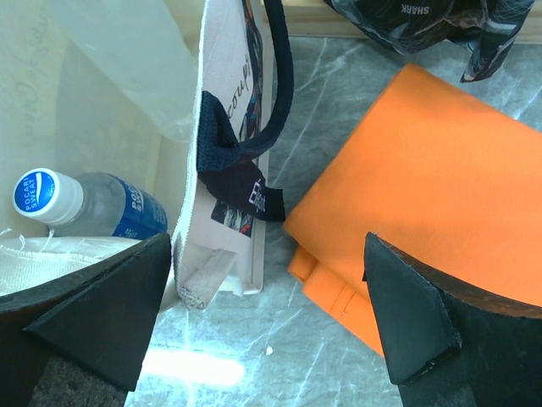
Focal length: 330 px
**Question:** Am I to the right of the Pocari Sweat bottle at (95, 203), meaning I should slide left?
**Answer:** yes

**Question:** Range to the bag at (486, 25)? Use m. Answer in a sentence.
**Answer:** It's about 0.280 m away.

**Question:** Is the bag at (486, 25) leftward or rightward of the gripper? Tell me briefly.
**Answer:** Going by the photo, right.

